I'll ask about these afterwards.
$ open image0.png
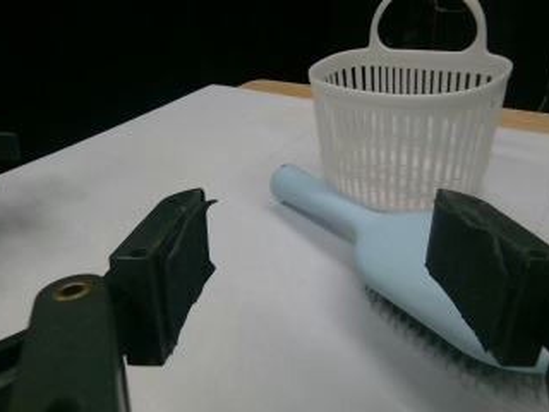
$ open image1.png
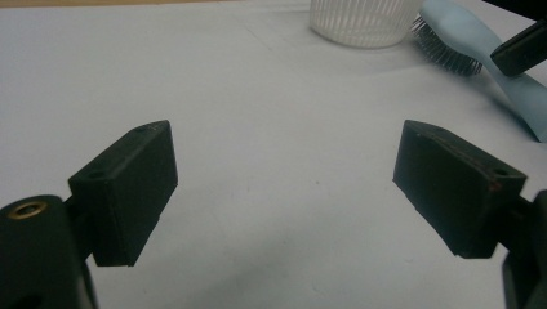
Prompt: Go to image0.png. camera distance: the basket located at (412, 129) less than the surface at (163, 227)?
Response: no

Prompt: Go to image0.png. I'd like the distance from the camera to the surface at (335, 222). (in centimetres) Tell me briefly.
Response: 25 centimeters from the camera.

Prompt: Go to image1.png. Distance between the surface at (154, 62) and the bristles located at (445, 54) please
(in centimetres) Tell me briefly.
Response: Looks like 31 centimeters.

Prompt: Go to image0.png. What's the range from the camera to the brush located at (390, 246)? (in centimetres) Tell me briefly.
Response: Looks like 19 centimeters.

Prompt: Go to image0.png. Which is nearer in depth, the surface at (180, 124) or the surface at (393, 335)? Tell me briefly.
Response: The surface at (393, 335), by the look of it.

